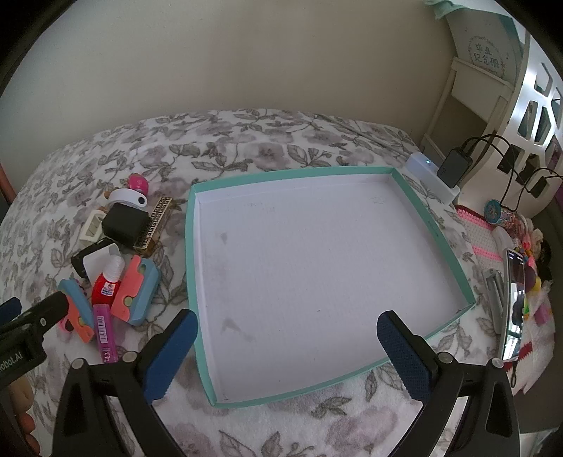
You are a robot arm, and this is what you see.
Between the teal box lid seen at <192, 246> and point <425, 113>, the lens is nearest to the teal box lid seen at <192, 246>.
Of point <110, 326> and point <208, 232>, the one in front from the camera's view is point <110, 326>.
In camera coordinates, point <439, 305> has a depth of 20 cm.
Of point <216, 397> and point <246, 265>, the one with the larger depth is point <246, 265>.
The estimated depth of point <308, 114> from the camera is 43 cm.
